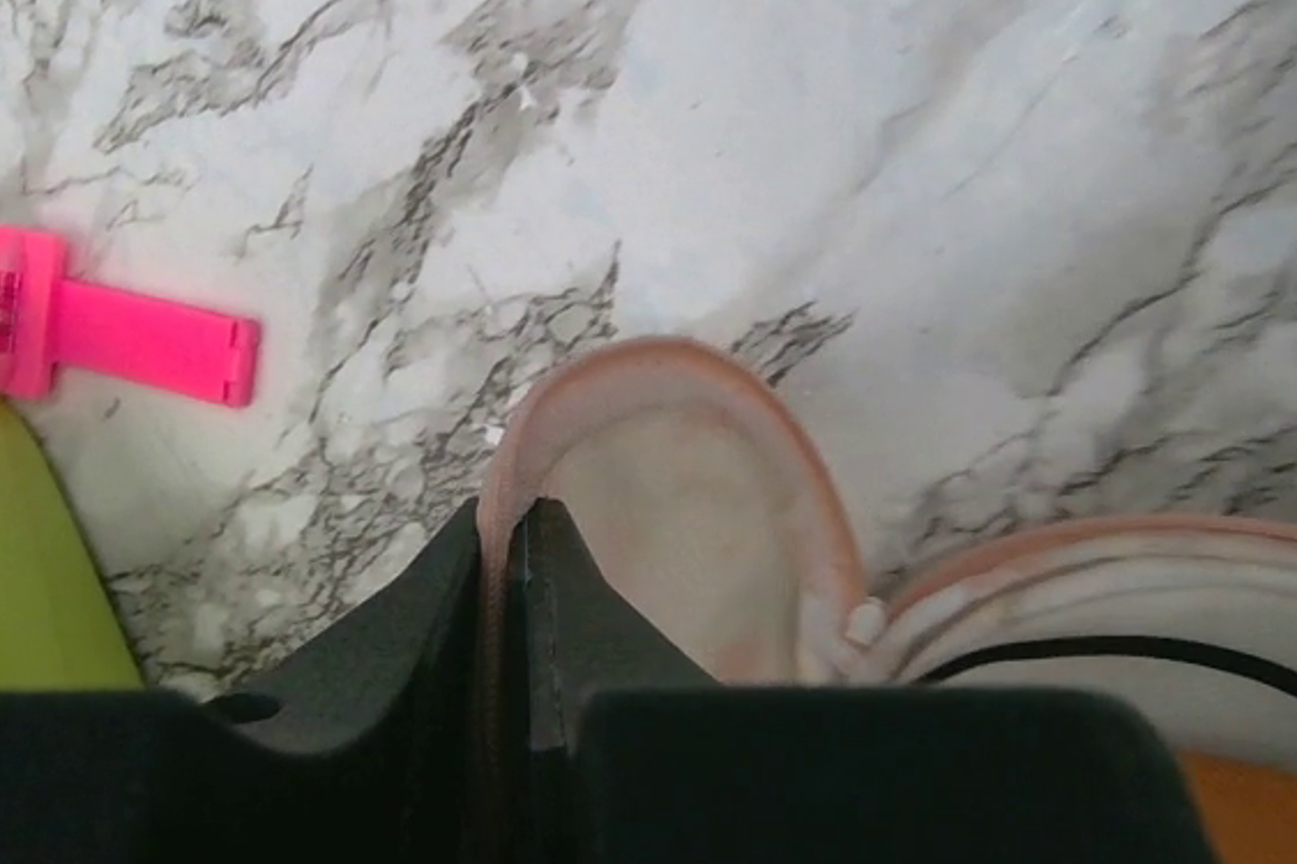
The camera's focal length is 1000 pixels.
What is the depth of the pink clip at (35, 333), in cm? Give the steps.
Actual size ≈ 5.0 cm
Endpoints: (27, 398), (49, 234)
Size in the image = √((49 - 27)² + (398 - 234)²) = 165 px
Depth = focal length × actual size / size in the image = 1000 × 5.0 / 165 = 30.3 cm
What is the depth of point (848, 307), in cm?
23.0
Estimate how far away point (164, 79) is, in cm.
28.7
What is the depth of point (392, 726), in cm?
6.7
